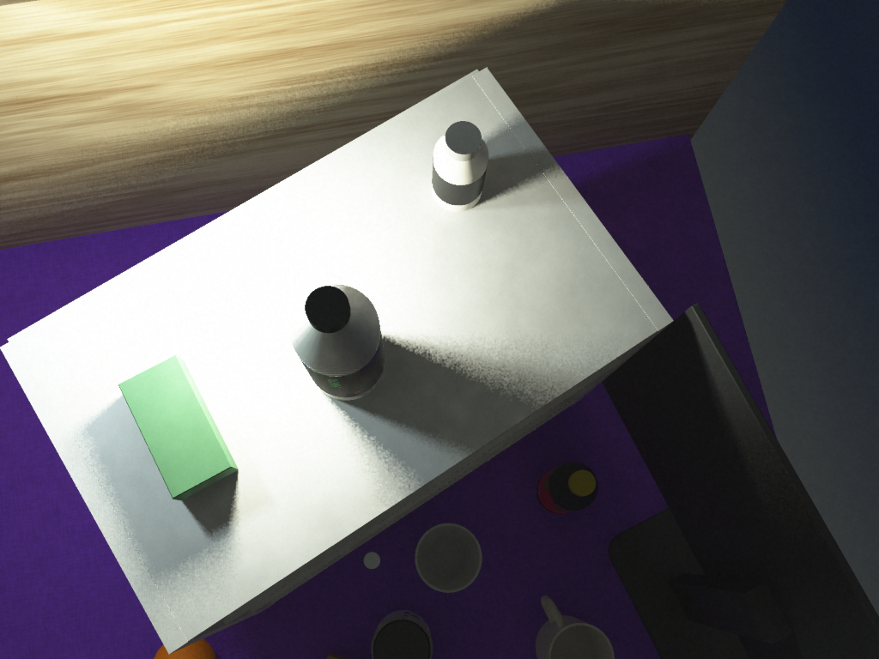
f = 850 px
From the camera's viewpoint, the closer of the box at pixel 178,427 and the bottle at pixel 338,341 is the bottle.
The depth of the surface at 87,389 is 735 mm.
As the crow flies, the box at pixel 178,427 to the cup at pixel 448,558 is 539 mm.
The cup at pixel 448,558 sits 1135 mm from the camera.
